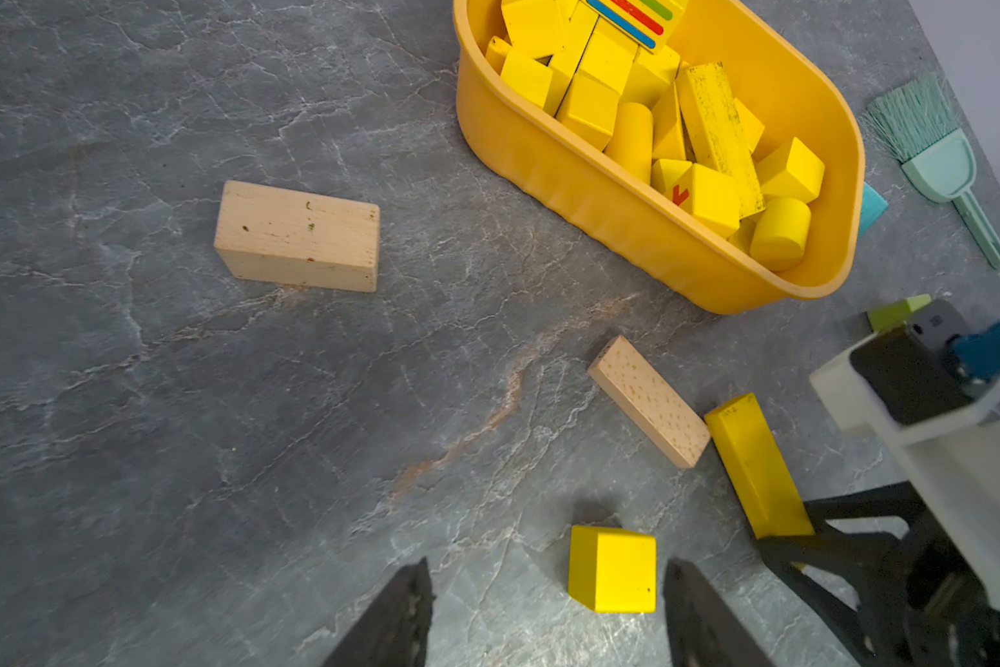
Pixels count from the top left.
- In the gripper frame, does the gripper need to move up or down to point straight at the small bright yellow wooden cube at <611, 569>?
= down
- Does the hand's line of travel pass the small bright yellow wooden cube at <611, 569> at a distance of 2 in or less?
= no
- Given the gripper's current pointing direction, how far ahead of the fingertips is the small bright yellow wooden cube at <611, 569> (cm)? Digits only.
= 6.6
